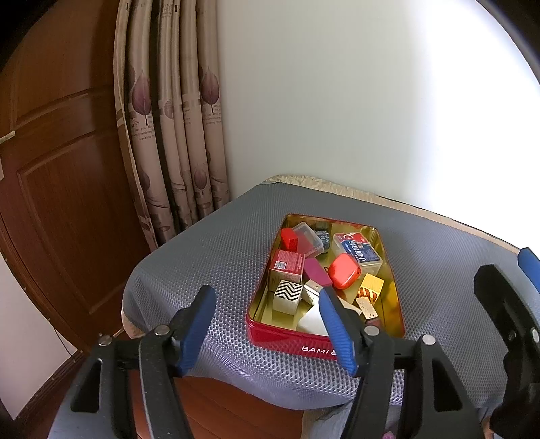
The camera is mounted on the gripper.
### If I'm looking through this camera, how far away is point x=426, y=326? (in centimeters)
It's about 21.1 cm away.

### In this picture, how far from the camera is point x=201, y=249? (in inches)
Its depth is about 14.6 in.

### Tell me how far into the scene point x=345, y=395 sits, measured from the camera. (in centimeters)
Estimated at 16.4 cm.

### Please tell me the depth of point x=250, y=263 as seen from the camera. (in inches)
Somewhere near 13.4 in.

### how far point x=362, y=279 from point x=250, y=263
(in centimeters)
About 18.0 cm apart.

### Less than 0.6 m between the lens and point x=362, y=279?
Yes

